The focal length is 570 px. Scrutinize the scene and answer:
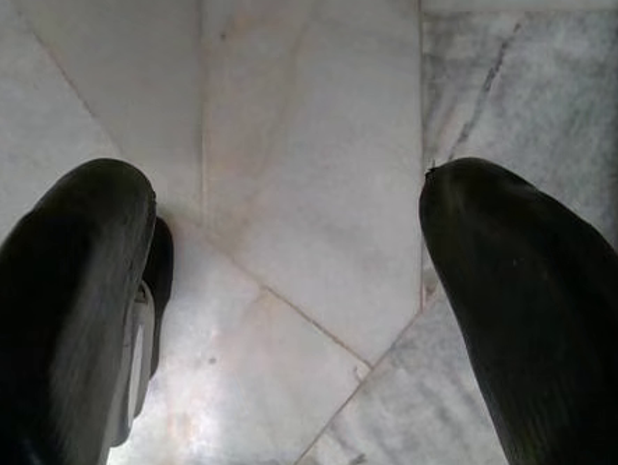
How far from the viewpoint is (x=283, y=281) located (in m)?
0.626

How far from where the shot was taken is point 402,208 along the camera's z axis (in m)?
0.636

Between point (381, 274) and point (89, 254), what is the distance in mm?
581

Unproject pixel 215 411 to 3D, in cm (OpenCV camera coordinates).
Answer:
(-10.7, 20.4, 63.5)

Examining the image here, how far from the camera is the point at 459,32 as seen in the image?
63.5 cm

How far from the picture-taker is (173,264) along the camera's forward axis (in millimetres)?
616

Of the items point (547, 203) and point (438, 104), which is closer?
point (547, 203)

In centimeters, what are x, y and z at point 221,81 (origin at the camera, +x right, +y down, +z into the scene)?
(-9.4, -16.2, 60.6)

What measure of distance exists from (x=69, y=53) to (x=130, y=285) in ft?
1.901

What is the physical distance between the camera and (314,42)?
0.615m

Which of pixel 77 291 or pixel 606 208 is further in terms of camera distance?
pixel 606 208

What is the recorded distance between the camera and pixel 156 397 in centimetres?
62.3

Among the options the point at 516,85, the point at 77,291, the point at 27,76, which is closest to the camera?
the point at 77,291

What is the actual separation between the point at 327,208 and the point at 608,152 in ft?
1.090

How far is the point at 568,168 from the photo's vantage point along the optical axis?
66.2 cm

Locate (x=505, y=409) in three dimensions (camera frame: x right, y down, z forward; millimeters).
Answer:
(27, 24, 78)

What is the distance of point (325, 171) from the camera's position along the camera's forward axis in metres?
0.624

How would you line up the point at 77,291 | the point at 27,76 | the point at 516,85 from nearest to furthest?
the point at 77,291 → the point at 27,76 → the point at 516,85

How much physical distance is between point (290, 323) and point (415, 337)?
14.6 cm

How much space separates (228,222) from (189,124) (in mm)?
113

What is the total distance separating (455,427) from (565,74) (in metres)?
0.425

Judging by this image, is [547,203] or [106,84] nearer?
[547,203]

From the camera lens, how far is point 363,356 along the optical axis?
2.124 feet
